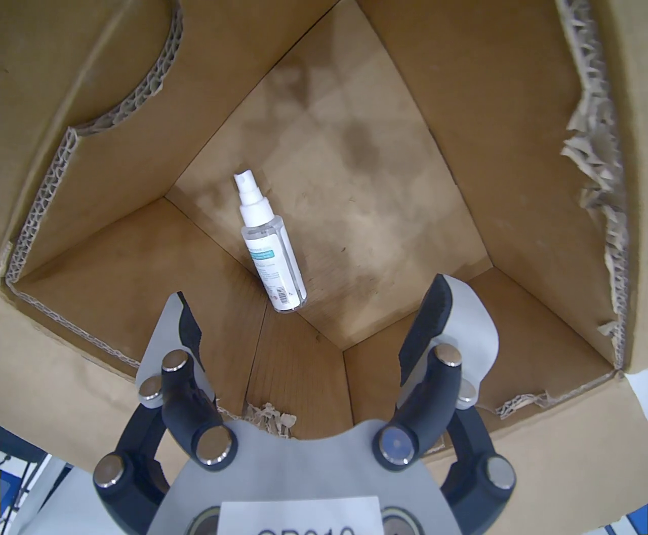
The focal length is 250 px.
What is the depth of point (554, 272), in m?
0.16
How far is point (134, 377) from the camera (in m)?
0.13
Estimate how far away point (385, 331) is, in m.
0.32
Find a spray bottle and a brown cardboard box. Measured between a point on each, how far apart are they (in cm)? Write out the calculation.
Spray bottle: pixel (264, 233), depth ≈ 21.5 cm
Brown cardboard box: pixel (334, 119), depth ≈ 20.2 cm
Offset in the image plane ≈ 11.3 cm
Depth offset = 21.5 − 20.2 = 1.3 cm
Total distance = √(offset in the image plane² + depth offset²) = √(11.3² + 1.3²) = 11.4 cm
